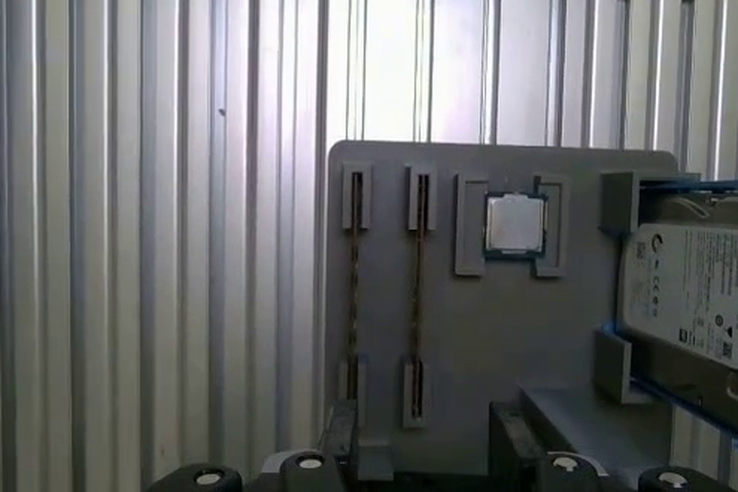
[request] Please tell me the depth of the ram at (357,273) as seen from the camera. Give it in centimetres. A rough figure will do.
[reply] 34
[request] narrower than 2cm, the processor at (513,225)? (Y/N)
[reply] N.
